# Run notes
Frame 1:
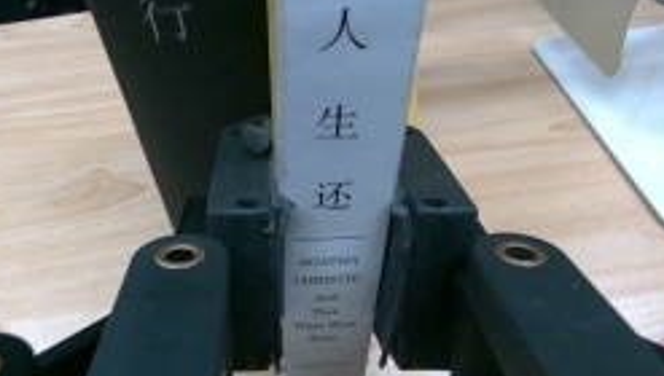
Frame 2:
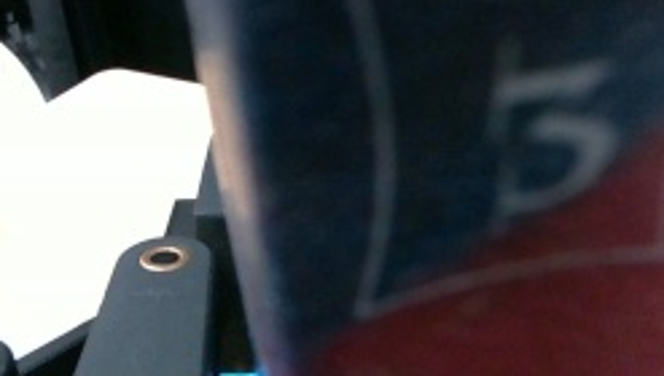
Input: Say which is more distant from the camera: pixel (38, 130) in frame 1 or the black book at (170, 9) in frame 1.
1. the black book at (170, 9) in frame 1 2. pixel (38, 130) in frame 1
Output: 2.
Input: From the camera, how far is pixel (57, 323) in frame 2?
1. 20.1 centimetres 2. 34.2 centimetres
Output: 2.
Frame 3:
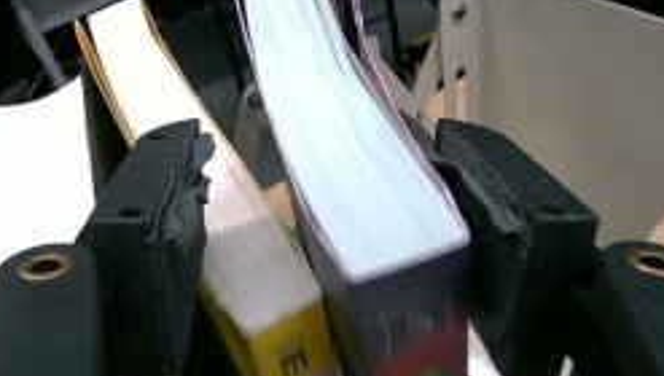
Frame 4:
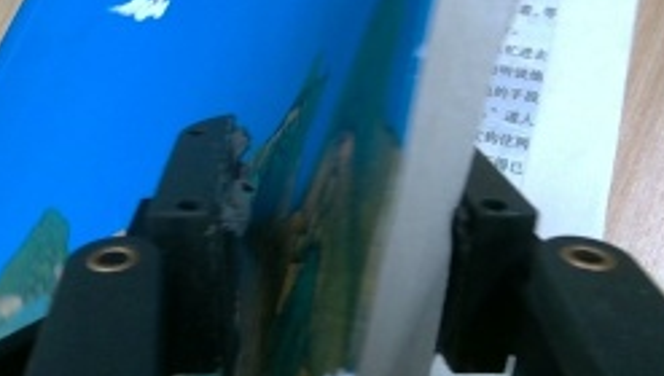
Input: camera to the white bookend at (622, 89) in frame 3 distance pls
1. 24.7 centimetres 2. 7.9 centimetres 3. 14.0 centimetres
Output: 1.
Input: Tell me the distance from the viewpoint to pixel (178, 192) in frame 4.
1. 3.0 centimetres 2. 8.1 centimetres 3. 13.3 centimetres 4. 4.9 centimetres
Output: 2.
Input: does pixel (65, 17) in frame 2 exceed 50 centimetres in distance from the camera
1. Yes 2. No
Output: 1.
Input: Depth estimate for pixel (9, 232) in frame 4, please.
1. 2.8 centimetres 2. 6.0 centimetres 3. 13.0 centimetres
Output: 3.
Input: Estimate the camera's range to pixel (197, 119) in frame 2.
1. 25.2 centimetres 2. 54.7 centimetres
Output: 2.
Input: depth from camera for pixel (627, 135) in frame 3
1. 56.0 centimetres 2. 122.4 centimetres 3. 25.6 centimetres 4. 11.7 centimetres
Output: 3.
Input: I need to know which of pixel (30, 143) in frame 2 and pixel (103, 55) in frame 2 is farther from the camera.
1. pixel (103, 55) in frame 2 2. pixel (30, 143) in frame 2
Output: 1.
